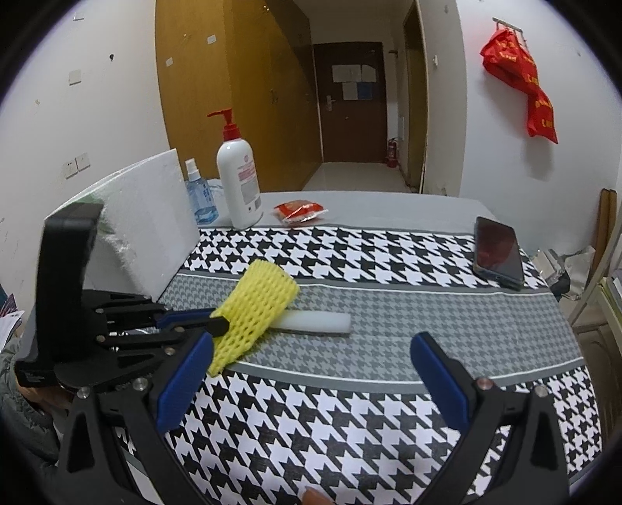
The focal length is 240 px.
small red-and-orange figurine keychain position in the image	not in this picture
est. distance the surface at [138, 115] to the surface at [488, 329]	178.3 cm
the patterned tabletop seen at [389, 319] observed depth	20.8 cm
pixel of the white foam bar	[317, 321]
depth margin the surface at [219, 145] over the surface at [461, 154]	32.0 cm
